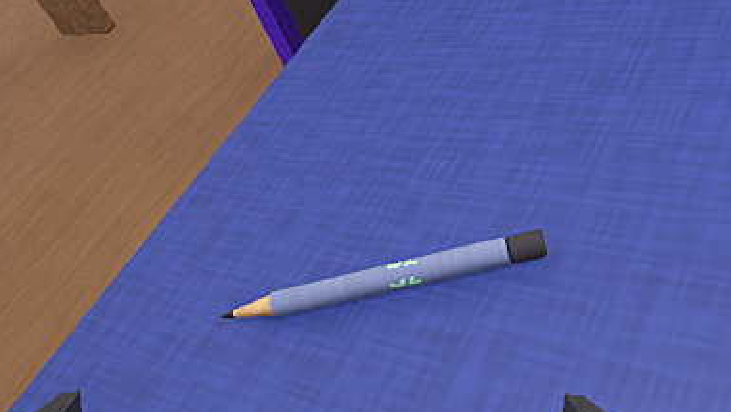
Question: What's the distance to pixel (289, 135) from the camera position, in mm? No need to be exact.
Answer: 361 mm

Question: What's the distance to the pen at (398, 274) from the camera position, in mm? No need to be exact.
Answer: 261 mm

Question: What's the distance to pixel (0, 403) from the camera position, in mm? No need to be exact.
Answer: 1719 mm

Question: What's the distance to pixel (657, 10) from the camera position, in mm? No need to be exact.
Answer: 326 mm

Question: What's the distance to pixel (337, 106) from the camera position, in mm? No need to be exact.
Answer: 364 mm

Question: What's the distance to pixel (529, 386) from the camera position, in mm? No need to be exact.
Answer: 223 mm

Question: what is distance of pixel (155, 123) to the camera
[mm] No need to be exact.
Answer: 2392 mm

